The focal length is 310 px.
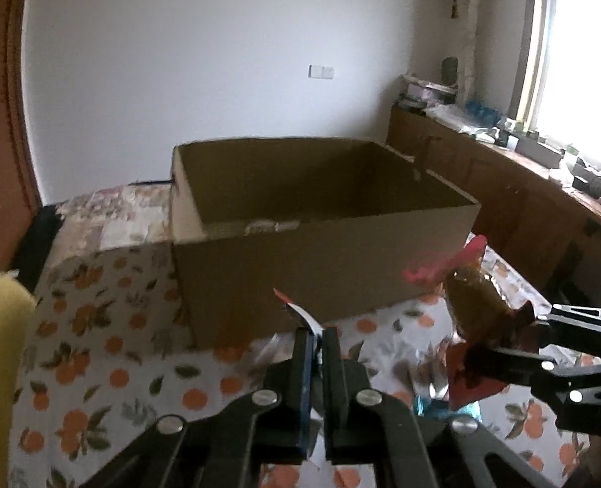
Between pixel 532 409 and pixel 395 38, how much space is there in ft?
7.576

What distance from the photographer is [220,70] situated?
1601mm

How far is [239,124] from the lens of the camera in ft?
6.037

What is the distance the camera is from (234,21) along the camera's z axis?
1440 millimetres

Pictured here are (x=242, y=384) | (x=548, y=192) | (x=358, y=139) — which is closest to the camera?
(x=242, y=384)

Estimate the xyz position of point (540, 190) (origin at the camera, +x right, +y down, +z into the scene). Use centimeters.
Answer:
(111.8, -27.2, 109.9)

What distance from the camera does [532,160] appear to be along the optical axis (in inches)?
52.94

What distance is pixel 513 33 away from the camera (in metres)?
1.259

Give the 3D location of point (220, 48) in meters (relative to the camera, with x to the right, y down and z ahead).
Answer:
(-0.495, -1.171, 1.516)

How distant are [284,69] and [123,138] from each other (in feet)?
3.610

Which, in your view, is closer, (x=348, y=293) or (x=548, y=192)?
(x=348, y=293)

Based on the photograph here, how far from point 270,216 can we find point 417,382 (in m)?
0.325

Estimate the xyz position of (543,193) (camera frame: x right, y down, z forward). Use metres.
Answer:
(1.126, -0.254, 1.087)

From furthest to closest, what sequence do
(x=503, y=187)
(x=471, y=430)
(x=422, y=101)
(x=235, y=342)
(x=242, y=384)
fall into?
(x=422, y=101)
(x=503, y=187)
(x=235, y=342)
(x=242, y=384)
(x=471, y=430)

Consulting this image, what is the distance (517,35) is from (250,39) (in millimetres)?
1705

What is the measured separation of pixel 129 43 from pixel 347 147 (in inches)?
67.09

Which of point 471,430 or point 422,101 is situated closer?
point 471,430

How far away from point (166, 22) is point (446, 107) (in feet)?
5.957

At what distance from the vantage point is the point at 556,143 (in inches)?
50.68

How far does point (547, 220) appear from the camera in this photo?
108.9 centimetres

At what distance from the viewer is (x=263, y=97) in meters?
1.791

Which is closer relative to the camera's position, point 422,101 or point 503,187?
point 503,187

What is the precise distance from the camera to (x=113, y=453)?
163 millimetres
